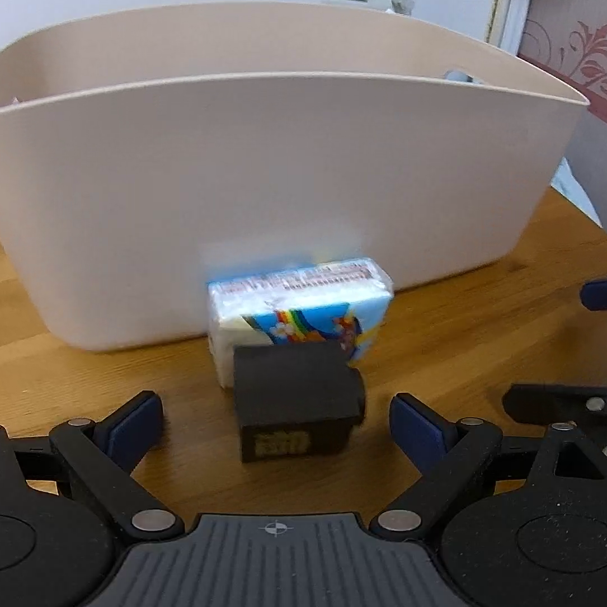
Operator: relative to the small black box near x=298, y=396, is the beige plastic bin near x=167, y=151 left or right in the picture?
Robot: left
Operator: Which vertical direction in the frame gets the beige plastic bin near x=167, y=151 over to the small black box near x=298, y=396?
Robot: down
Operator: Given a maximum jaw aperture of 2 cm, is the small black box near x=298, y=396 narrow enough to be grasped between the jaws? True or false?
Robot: false
